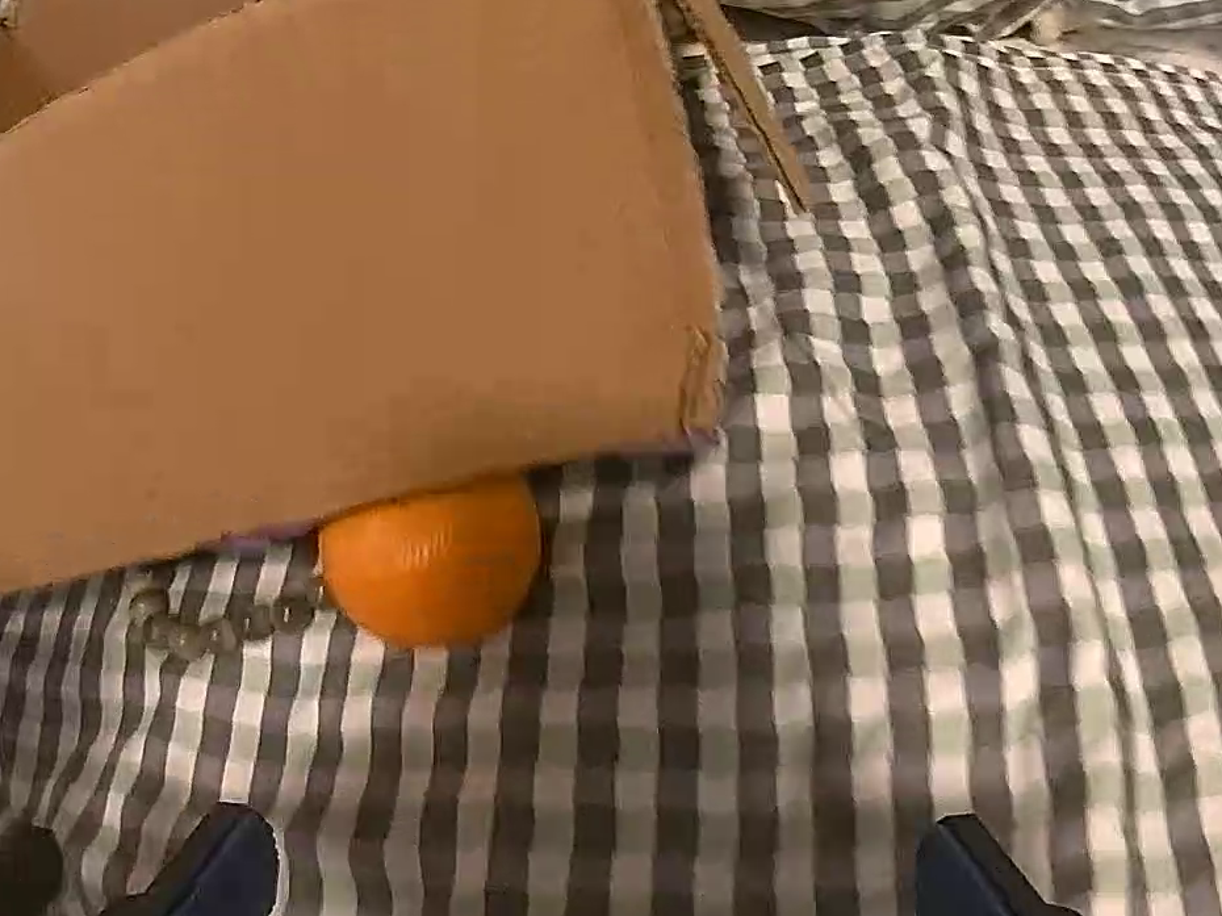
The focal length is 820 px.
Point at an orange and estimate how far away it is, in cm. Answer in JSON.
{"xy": [427, 565], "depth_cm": 17.9}
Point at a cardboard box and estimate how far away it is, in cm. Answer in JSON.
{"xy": [310, 204], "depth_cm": 12.6}
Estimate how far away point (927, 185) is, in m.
0.236
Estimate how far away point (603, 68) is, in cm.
10.8
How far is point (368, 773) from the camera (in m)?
0.193
